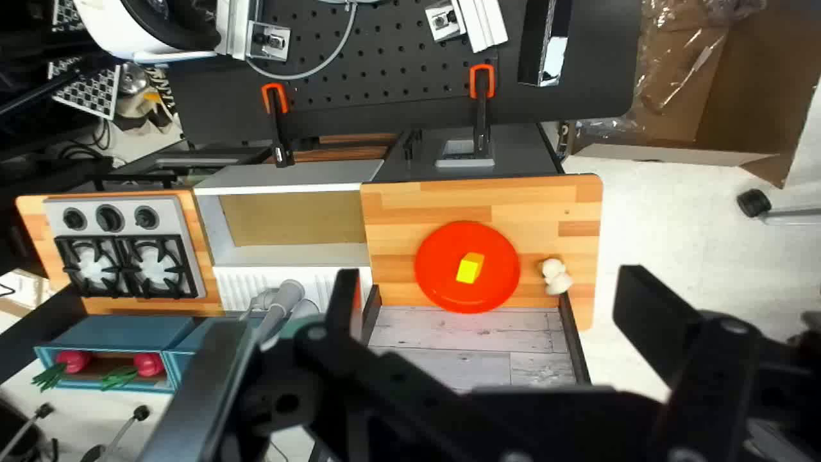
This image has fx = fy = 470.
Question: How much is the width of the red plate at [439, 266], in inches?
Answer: 7.4 inches

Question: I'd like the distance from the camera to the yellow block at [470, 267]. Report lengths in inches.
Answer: 32.1 inches

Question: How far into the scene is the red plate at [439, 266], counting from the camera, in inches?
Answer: 33.6 inches

